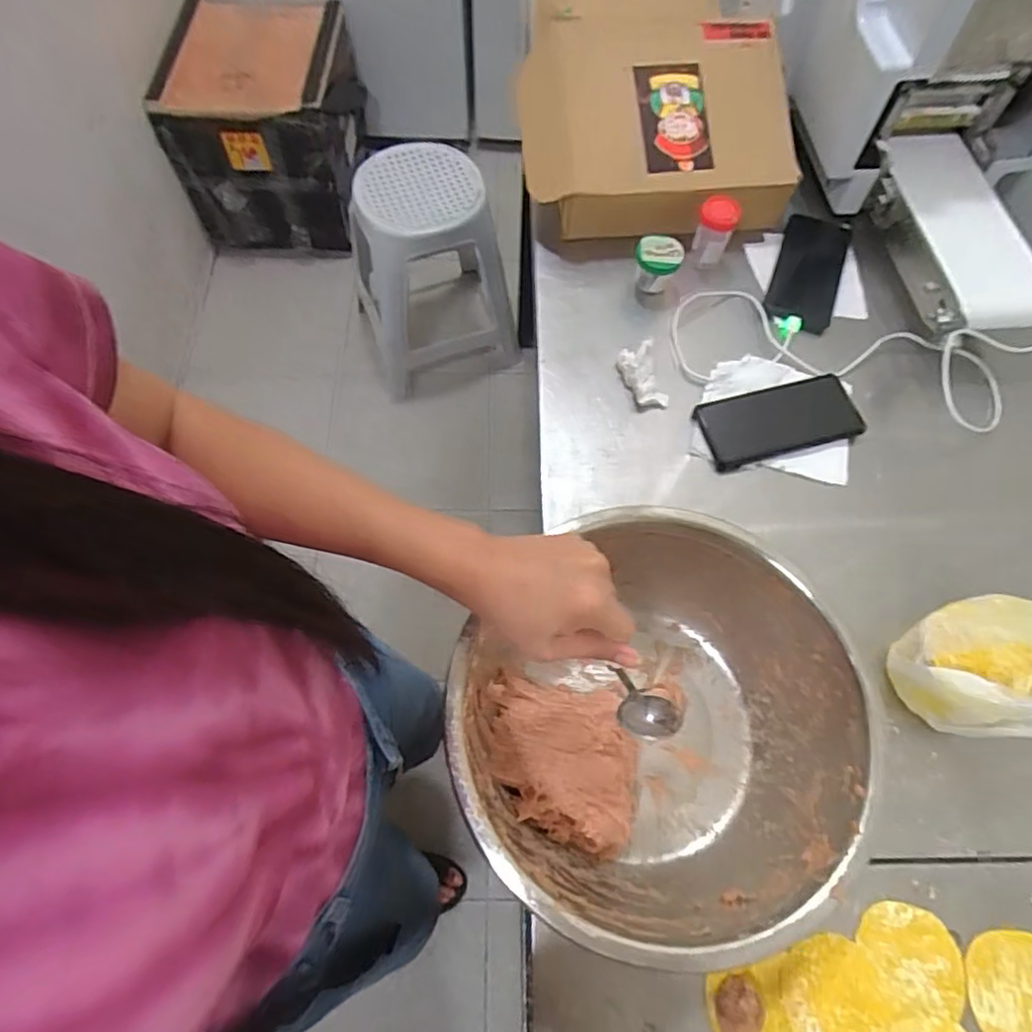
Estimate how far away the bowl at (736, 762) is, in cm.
48.1
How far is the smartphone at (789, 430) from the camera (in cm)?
66.6
